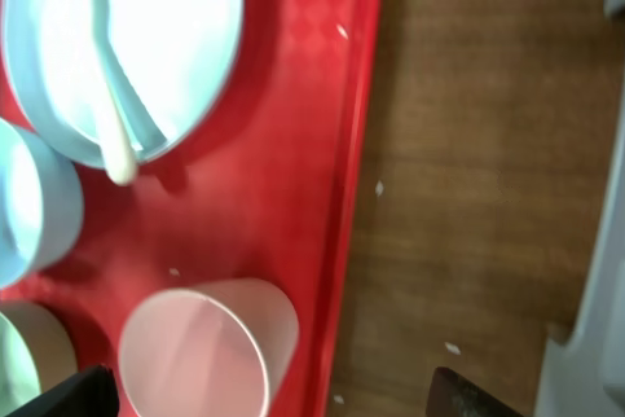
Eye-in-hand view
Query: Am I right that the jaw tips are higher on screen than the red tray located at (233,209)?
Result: No
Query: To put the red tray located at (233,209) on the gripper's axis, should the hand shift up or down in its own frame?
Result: Down
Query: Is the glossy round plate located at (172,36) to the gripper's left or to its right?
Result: Left
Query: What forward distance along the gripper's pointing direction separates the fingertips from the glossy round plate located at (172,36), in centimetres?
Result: 21.9 cm
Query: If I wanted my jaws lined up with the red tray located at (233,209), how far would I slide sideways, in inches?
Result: Left 0.9 in
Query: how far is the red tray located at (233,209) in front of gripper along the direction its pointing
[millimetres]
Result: 173 mm
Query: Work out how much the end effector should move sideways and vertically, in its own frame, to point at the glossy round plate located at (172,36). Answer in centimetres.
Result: Left 6.1 cm, up 7.4 cm
